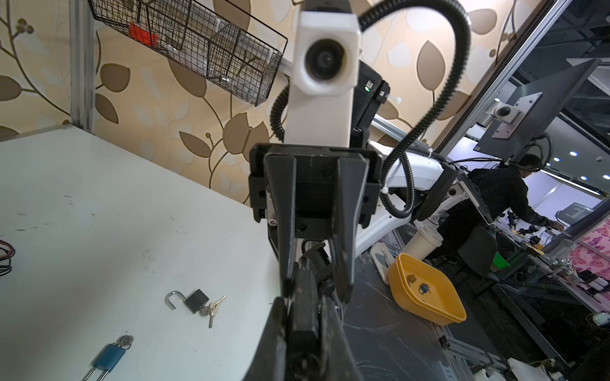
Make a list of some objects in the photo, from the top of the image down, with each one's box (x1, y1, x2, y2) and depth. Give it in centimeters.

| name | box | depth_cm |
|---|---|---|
| black monitor | [474, 59, 601, 161] | 51.6 |
| white bucket | [402, 225, 443, 260] | 78.4 |
| yellow plastic basin | [387, 253, 466, 326] | 74.9 |
| black padlock | [166, 289, 209, 314] | 40.4 |
| metal key | [201, 296, 226, 328] | 40.6 |

